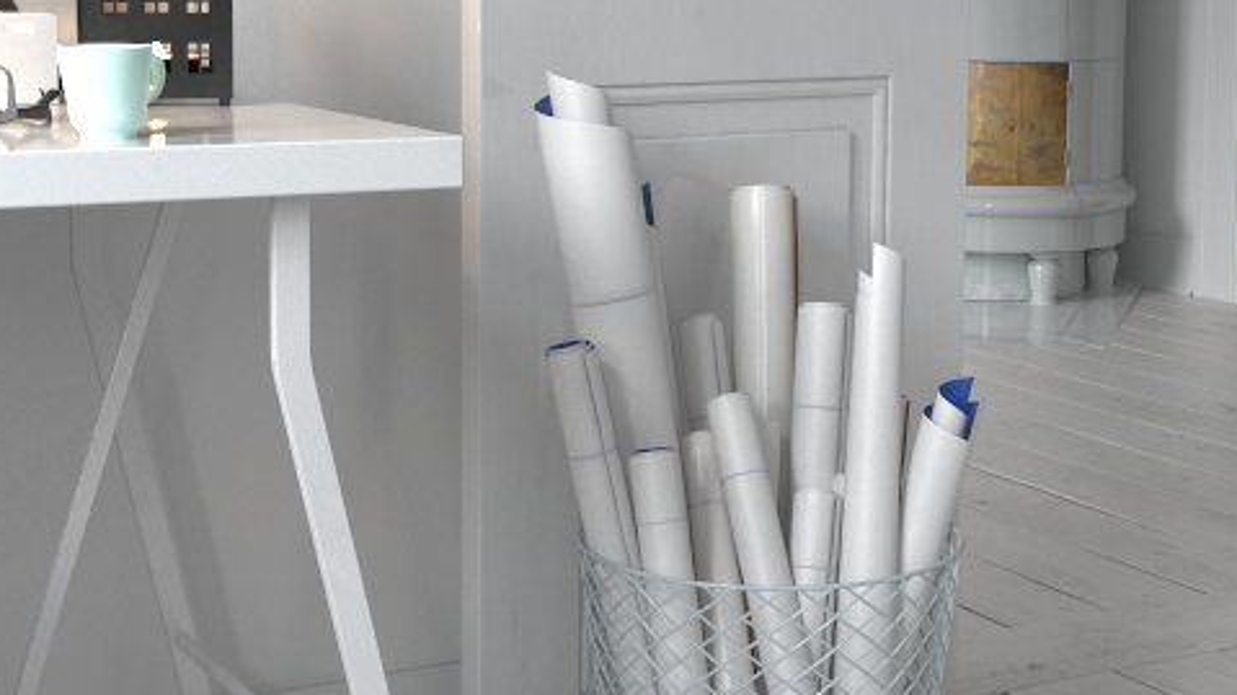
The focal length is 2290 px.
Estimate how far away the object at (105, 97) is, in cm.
159.6
